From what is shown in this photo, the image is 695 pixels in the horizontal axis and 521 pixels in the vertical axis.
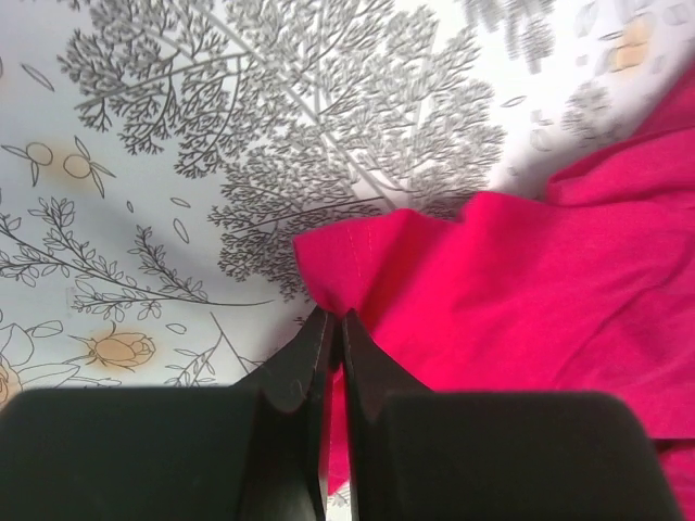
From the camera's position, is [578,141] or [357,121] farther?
[578,141]

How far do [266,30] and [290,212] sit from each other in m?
0.05

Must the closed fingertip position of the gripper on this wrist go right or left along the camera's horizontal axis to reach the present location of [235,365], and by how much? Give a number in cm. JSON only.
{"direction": "left", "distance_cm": 4.0}

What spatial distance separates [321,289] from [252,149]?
0.05 meters

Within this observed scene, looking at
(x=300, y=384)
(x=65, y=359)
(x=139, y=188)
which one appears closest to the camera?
(x=300, y=384)

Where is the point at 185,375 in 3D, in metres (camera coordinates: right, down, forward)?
(-0.059, 0.043, 0.164)

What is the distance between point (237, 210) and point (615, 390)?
8.20 inches

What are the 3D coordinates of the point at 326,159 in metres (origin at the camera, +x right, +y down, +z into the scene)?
(-0.004, -0.033, 0.135)

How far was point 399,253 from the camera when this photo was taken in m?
0.15

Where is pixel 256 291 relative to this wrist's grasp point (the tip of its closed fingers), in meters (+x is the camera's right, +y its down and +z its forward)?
(-0.028, -0.008, 0.003)

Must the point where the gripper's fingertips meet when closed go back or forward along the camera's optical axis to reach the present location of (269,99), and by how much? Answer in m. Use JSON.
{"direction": "back", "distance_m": 0.028}

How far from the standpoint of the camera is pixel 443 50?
4.99 inches

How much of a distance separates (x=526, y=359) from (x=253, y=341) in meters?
0.12

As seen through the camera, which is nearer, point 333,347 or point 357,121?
point 333,347

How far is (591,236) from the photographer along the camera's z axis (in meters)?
0.16

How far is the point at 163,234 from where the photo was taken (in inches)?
5.23

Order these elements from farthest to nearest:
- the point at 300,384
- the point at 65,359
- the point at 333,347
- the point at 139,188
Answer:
the point at 65,359
the point at 139,188
the point at 333,347
the point at 300,384

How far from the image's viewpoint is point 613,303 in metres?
0.18

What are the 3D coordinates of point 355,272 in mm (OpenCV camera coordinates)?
(6, 3, 147)

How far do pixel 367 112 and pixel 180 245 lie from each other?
0.237 ft

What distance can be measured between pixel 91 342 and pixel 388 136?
0.401 feet

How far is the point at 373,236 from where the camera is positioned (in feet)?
0.47

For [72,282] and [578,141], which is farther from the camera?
[578,141]

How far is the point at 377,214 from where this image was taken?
150mm

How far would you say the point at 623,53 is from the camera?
0.14 meters

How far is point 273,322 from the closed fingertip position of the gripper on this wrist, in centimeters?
2.7

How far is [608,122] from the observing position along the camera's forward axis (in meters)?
0.16
